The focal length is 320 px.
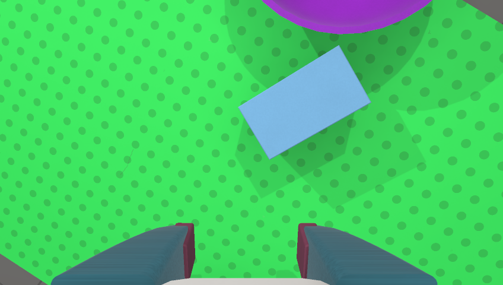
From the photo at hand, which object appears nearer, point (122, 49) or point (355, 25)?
point (355, 25)

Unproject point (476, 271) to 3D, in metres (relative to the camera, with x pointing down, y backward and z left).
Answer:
(0.075, -0.183, -0.130)

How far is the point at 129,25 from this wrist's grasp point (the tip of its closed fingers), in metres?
0.141

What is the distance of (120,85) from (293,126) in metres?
0.112

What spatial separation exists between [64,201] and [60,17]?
117 millimetres

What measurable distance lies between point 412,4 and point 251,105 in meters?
0.082

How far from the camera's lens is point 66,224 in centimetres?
21.4

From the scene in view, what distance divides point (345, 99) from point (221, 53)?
0.077m

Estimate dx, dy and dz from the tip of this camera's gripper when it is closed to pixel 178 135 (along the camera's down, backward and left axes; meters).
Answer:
(-0.048, -0.056, 0.042)

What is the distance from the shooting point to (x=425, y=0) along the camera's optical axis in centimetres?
13.3

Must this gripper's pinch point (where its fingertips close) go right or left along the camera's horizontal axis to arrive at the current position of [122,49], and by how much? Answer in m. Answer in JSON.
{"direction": "left", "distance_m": 0.075}

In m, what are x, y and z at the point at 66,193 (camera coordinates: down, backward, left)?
(0.034, -0.210, 0.123)

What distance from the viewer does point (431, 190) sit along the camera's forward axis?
179 mm

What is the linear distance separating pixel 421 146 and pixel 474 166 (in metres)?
0.030

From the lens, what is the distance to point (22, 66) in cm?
20.0

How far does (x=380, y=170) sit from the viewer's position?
18.1 centimetres

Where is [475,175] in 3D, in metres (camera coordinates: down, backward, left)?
(0.018, -0.175, -0.124)

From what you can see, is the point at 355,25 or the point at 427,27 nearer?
the point at 355,25

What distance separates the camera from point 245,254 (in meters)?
0.200

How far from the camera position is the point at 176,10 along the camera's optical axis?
0.182m

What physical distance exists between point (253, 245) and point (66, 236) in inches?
5.04

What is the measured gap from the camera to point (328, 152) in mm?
183

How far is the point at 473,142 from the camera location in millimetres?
173

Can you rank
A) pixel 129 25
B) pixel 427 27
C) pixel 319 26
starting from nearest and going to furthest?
pixel 319 26, pixel 427 27, pixel 129 25

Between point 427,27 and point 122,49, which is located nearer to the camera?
point 427,27

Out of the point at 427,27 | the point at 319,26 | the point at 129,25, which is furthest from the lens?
the point at 129,25
